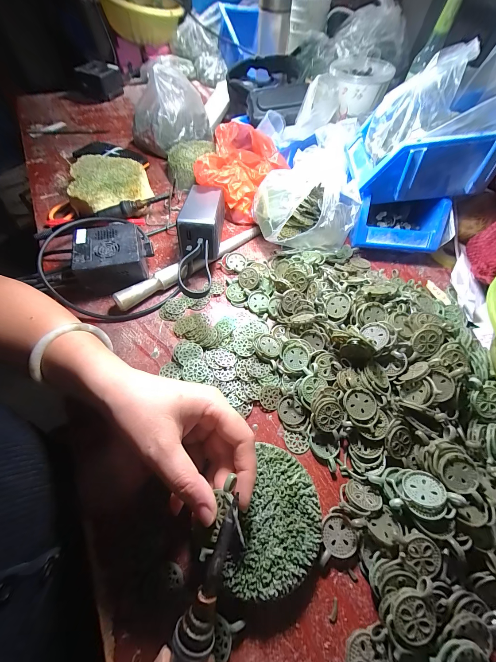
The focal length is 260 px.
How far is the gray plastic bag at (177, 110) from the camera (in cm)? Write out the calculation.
Edge pixels: (164, 64), (164, 158)
Physical span ≈ 16.7 cm
Span in the image = 158 - 64 = 94 px
Depth = focal length · physical span / span in the image = 260 · 16.7 / 94 = 46.2 cm
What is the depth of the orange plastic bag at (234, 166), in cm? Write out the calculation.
Edge pixels: (272, 140), (226, 214)
Physical span ≈ 14.0 cm
Span in the image = √((272 - 226)² + (214 - 140)²) = 87 px
Depth = focal length · physical span / span in the image = 260 · 14.0 / 87 = 41.8 cm
